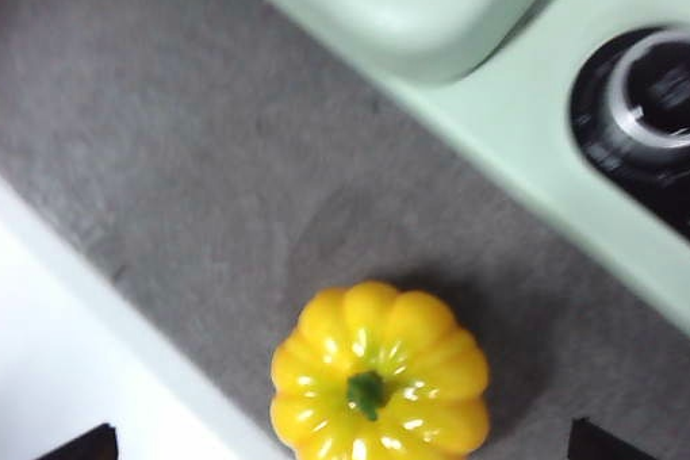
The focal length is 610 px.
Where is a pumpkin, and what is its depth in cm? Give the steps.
Location: (379, 391)
Opposite edges: (276, 393), (482, 393)
Apparent size = 482 - 276 = 206 px
True size: about 7.2 cm
Depth = focal length * true size / apparent size = 610 * 7.2 / 206 = 21.3 cm
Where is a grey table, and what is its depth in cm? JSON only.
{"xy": [171, 176], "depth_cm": 28.4}
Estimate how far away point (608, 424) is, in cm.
23.5
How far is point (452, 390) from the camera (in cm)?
20.3
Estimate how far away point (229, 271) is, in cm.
27.6
